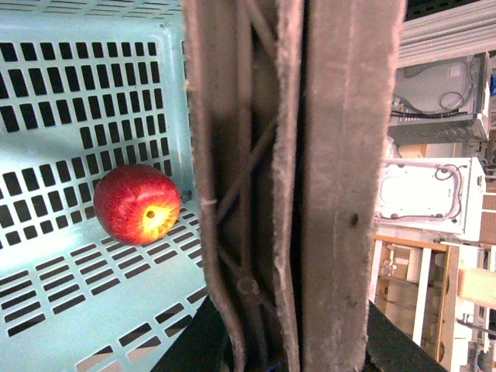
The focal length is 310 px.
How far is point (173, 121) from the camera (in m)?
0.326
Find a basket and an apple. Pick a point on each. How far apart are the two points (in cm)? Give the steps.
Basket: at (93, 93), depth ≈ 26.8 cm
Apple: at (138, 203), depth ≈ 25.5 cm
Difference across the image ≈ 10.5 cm
Depth difference = 26.8 − 25.5 = 1.3 cm
Distance = √(difference across the image² + depth difference²) = √(10.5² + 1.3²) = 10.6 cm
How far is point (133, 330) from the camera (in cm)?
22.0
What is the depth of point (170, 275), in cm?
26.7
